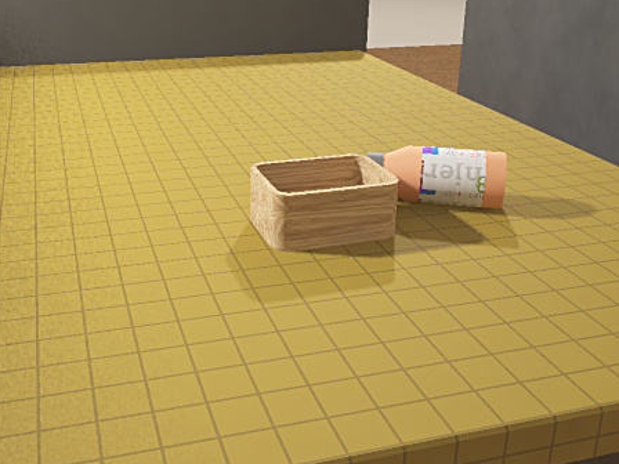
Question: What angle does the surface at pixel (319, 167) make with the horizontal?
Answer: roughly 90 deg

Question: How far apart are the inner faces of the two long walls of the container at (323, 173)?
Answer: roughly 6 cm

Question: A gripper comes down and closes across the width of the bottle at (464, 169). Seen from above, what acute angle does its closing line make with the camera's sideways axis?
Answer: roughly 82 deg

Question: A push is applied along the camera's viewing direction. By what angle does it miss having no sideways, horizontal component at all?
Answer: roughly 66 deg

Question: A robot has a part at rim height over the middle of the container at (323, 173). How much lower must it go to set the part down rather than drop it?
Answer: roughly 4 cm

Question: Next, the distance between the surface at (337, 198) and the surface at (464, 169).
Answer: roughly 12 cm

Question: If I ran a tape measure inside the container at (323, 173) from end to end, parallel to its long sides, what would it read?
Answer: roughly 9 cm

